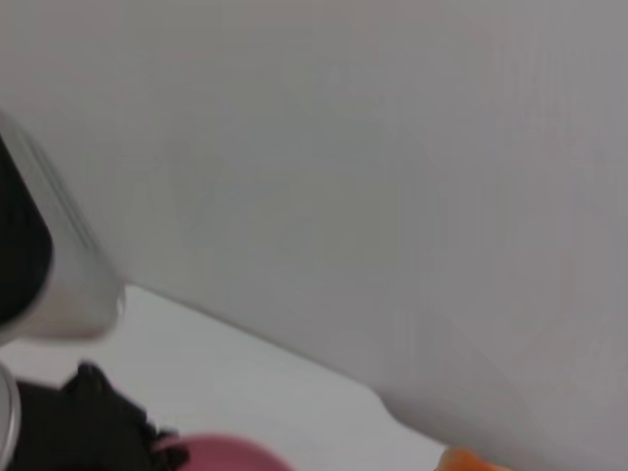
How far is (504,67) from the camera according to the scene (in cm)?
36.6

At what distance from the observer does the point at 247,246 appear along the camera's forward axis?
0.589m

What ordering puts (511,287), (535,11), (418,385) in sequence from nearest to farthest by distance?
(535,11), (511,287), (418,385)

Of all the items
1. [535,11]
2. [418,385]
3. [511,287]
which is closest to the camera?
[535,11]

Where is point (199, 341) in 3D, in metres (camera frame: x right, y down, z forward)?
(-0.120, 0.111, 0.653)

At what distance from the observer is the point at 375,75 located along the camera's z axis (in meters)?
0.422

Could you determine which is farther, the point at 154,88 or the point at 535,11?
the point at 154,88

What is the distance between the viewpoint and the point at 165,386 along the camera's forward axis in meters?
0.593

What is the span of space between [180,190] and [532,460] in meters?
0.393

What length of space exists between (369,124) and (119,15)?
255 mm

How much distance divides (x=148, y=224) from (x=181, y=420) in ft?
0.710

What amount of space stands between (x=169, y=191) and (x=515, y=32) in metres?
0.375

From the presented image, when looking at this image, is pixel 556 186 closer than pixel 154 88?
Yes

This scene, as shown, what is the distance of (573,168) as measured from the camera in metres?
0.370

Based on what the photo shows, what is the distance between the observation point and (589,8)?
32.3 cm

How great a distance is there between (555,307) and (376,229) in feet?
0.465

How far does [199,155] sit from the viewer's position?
0.568 m

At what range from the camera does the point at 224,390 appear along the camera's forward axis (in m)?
0.584

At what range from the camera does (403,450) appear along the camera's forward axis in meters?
0.516

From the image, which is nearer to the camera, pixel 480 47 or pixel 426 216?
pixel 480 47

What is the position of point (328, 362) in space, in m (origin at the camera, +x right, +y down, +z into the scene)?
(0.014, 0.122, 0.597)

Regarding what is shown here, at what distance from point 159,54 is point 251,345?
0.296m

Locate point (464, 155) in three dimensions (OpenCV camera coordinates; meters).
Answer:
(0.099, -0.053, 0.410)
